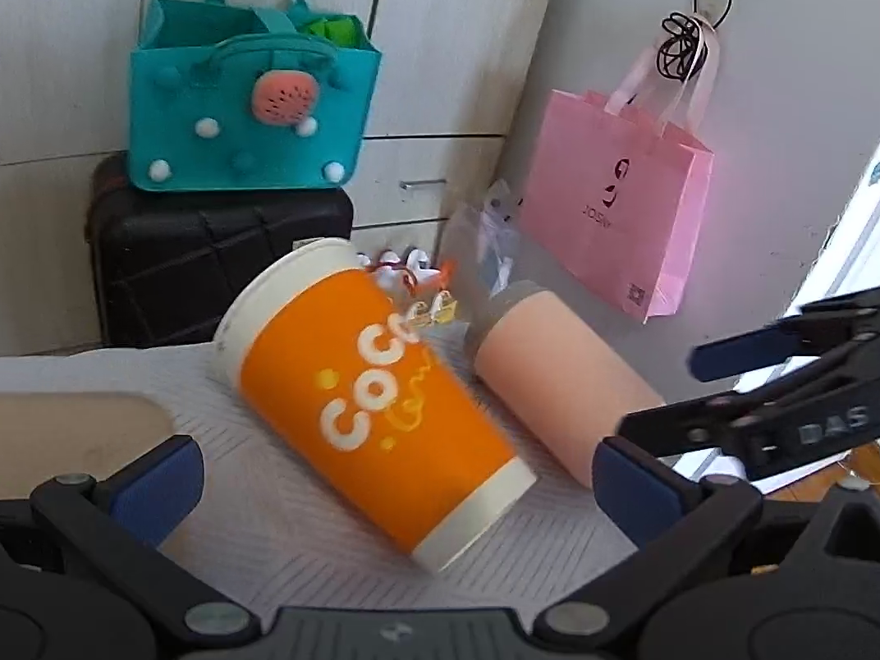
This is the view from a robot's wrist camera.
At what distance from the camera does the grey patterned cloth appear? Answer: Around 241 mm.
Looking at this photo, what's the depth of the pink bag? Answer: Around 848 mm.
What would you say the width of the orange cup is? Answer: Around 69 mm.
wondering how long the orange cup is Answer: Around 137 mm.
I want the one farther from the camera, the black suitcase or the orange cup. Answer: The black suitcase.
